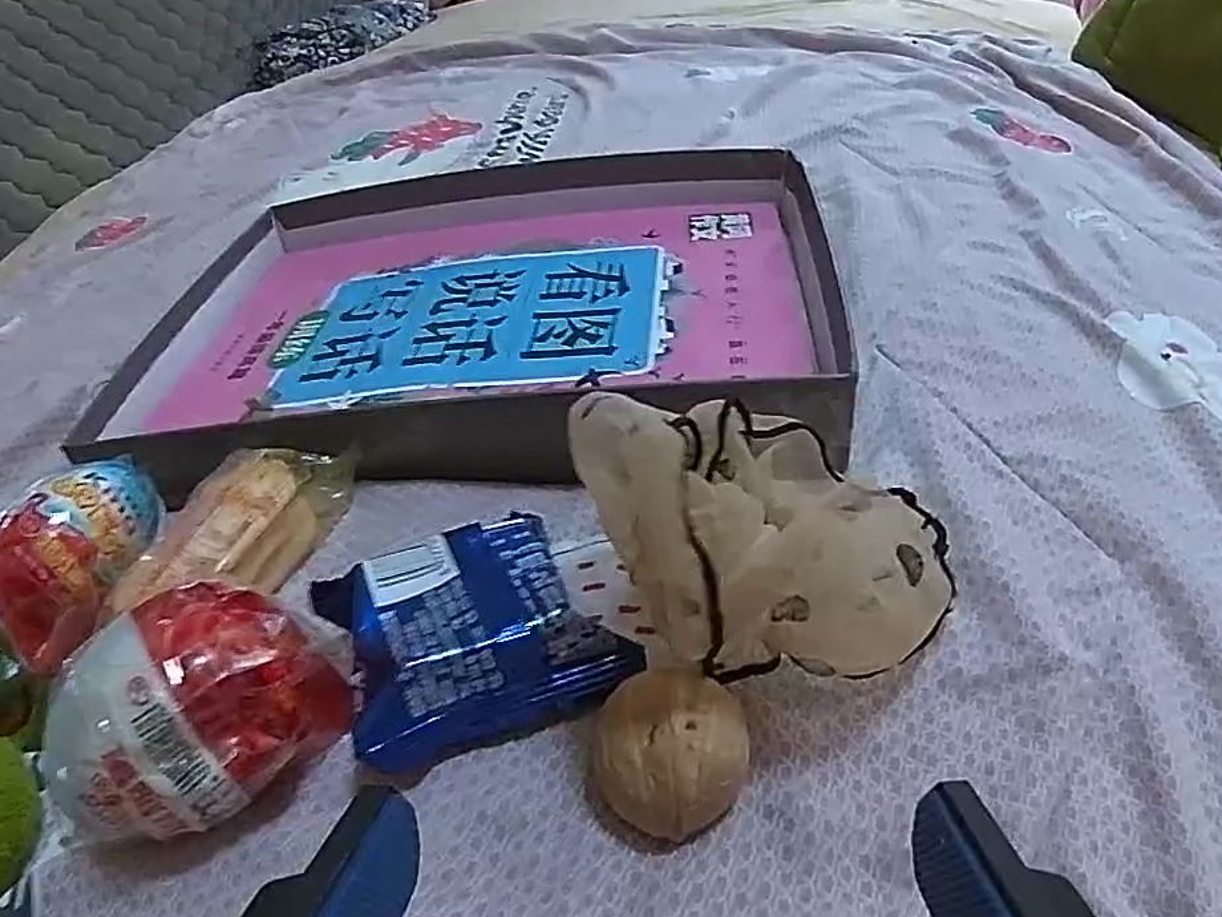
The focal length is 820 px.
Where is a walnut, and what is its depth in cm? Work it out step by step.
Location: (674, 755)
Edge pixels: (619, 822), (718, 684)
Size in the image = √((718 - 619)² + (822 - 684)²) = 170 px
True size ≈ 3.5 cm
Depth = focal length · true size / size in the image = 820 · 3.5 / 170 = 16.9 cm
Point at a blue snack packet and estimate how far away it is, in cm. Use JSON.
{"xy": [481, 635], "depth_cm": 17.3}
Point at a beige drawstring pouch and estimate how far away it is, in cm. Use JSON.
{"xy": [773, 542], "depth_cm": 14.9}
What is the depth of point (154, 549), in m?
0.213
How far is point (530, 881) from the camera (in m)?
0.156
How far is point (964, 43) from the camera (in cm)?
67.2
